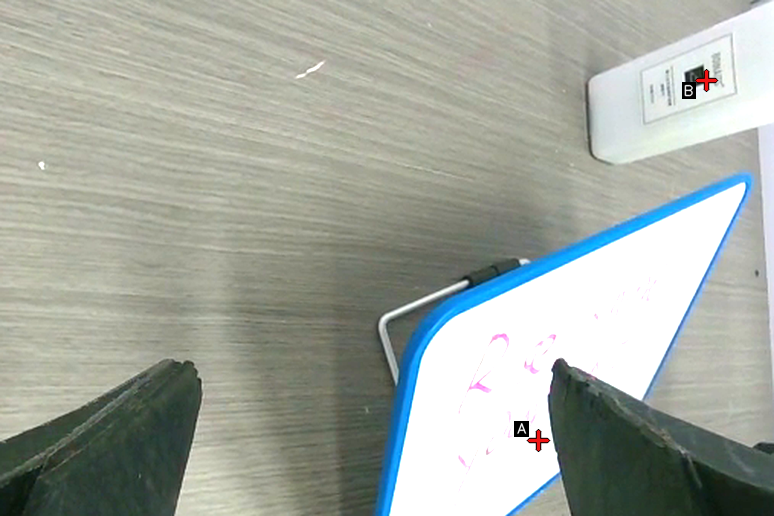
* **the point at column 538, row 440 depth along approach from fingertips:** 8.0 cm
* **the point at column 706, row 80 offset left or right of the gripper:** 24.5 cm right
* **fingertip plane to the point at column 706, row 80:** 32.8 cm
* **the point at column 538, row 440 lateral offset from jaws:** 9.3 cm right
